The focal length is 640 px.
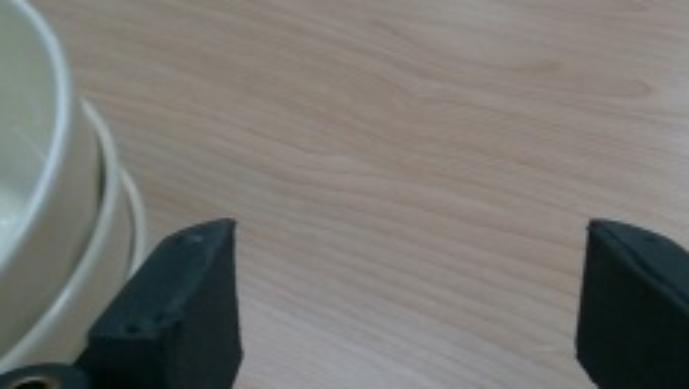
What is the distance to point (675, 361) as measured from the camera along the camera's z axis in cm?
7.5

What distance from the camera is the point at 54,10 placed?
385 millimetres

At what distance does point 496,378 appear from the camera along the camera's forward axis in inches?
7.71

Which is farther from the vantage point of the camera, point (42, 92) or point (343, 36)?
point (343, 36)

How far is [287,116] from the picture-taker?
0.963ft

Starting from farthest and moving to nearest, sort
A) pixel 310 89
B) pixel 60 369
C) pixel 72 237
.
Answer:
pixel 310 89 > pixel 72 237 > pixel 60 369

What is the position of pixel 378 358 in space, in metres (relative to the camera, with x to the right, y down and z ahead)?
(0.011, 0.053, 0.206)

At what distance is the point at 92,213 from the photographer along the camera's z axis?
5.64 inches

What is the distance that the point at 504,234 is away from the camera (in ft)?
0.768

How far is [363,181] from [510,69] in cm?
9.6

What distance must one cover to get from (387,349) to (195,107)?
0.519ft

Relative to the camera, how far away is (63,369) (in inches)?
2.66

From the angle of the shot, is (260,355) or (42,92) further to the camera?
(260,355)

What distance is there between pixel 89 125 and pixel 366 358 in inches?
4.34

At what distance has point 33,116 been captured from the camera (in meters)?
0.166

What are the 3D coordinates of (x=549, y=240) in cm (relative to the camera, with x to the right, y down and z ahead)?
(7.4, 1.7, 23.0)

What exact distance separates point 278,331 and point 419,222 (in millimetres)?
67

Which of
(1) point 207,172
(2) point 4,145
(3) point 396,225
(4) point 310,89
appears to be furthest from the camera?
(4) point 310,89

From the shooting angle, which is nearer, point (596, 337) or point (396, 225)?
point (596, 337)

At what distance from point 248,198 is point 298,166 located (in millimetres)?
26

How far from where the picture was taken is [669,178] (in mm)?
243

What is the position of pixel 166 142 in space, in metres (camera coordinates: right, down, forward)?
(-0.080, -0.023, 0.292)

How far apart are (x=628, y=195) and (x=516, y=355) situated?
0.083 meters
